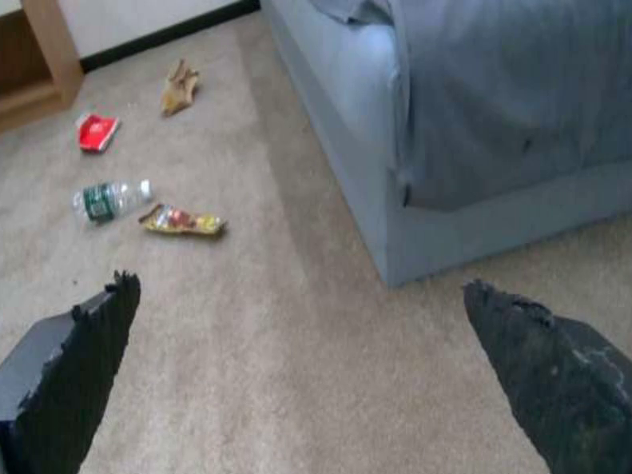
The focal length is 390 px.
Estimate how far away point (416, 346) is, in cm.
53.7
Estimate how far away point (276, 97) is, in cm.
112.0
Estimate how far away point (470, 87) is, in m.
0.402
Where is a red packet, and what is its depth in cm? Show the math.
Position in the image: (97, 129)
Edge pixels: (77, 130), (112, 137)
Size in the image = sqrt((112 - 77)**2 + (137 - 130)**2) = 36 px
Physical size ~ 10.4 cm
Distance = focal length * physical size / size in the image = 390 * 10.4 / 36 = 112.7 cm
